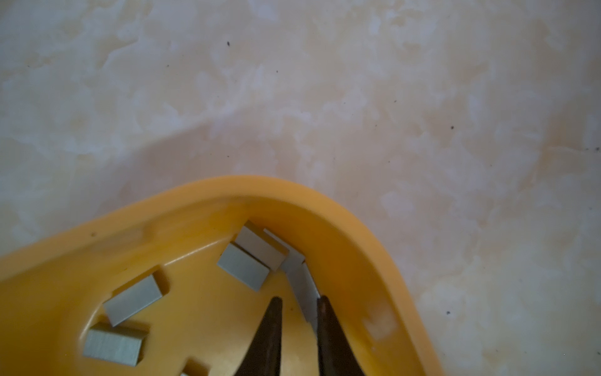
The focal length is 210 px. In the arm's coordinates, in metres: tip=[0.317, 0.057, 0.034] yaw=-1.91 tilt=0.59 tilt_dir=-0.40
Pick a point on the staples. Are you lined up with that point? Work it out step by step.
Staples: pixel (243, 272)
Going straight down, the gripper lands at: (295, 292)
Offset right in the image: about -0.027 m
Offset up in the image: about 0.012 m
Image right, in the arm's axes = (cos(yaw), sin(yaw)) = (cos(-1.91), sin(-1.91)) = (-0.333, -0.943)
Image up, in the arm's axes = (-sin(yaw), cos(yaw)) = (0.943, -0.333)
Move = offset right * image right + offset up * image up = -0.027 * (-0.333, -0.943) + 0.012 * (0.943, -0.333) = (0.020, 0.021) m
Target = tip + move = (0.317, 0.057) + (0.020, 0.021) = (0.337, 0.078) m
Length of the move = sqrt(0.020^2 + 0.021^2) = 0.029 m
Lined up (within 0.02 m)? 0.029 >= 0.02, so no
